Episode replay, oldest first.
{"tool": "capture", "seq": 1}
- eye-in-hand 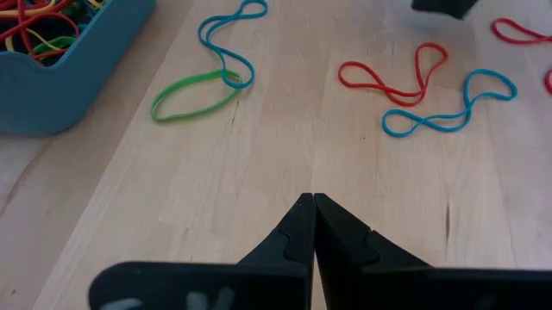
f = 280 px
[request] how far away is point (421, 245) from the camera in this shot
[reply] Depth: 18.1 cm.
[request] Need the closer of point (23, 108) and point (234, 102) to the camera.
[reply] Point (23, 108), by the look of it.
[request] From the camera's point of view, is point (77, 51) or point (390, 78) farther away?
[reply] Point (390, 78) is more distant.
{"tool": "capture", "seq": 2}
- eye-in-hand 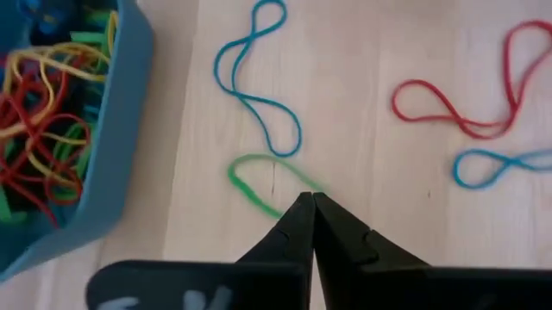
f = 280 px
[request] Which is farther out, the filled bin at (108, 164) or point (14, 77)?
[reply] point (14, 77)
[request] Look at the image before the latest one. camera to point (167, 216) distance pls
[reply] Looks like 17.8 cm.
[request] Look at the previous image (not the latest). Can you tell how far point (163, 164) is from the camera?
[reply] The camera is 19.4 cm from point (163, 164).
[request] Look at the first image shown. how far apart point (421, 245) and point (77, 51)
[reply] The distance is about 25.2 cm.
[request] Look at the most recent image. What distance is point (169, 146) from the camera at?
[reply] 20.8 cm or so.
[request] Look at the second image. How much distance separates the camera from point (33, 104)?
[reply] Maybe 19.3 cm.
